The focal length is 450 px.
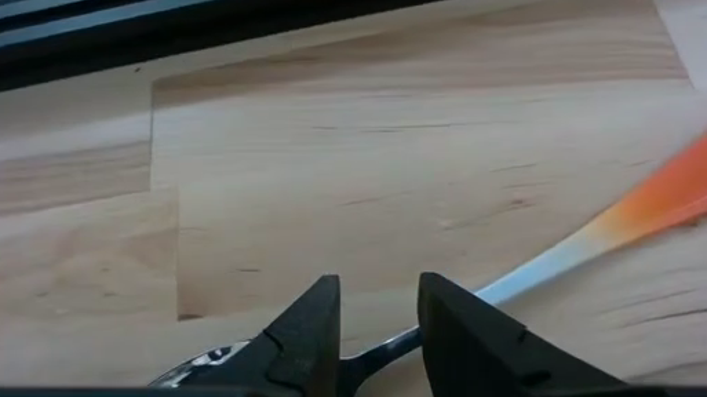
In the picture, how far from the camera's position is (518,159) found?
12.9cm

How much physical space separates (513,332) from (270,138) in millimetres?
85

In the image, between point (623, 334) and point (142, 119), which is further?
point (142, 119)

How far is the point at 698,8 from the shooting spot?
14.4 cm

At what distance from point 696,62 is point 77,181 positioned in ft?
0.62

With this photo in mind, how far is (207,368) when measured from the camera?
109 mm

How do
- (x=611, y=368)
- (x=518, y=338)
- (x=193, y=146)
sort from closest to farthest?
(x=518, y=338), (x=611, y=368), (x=193, y=146)

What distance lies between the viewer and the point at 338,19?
0.15m

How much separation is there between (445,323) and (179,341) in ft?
0.23

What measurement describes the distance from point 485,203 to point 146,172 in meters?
0.10

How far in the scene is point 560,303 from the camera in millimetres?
114

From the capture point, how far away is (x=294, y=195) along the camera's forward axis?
0.397ft

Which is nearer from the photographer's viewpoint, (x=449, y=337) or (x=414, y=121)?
(x=449, y=337)

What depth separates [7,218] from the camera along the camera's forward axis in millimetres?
127

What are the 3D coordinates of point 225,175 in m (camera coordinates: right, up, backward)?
(-0.036, 0.006, -0.124)

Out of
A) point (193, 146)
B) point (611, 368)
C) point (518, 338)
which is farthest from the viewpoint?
point (193, 146)

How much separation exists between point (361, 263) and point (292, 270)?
18 millimetres

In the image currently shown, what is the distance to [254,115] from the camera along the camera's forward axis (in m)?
0.13

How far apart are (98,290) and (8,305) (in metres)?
0.03

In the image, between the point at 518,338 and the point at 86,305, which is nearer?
the point at 518,338

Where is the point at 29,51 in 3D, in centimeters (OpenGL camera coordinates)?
(-10.5, 4.8, -14.2)

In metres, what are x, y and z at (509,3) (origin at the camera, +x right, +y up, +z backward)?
(0.051, 0.064, -0.149)

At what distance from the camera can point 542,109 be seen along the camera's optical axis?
0.13m
